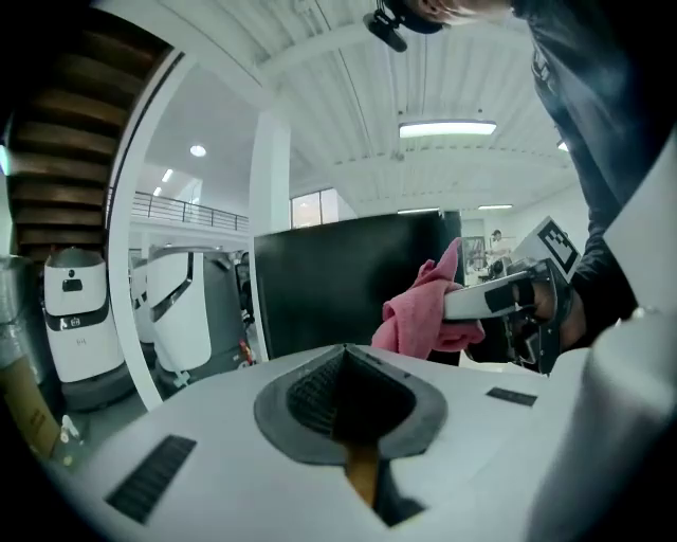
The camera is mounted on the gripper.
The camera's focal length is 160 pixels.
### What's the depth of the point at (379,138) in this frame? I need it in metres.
1.901 m

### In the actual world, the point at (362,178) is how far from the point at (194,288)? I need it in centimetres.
331.8 cm

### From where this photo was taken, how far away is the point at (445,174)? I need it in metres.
2.741 m

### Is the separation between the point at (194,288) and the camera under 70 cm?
no

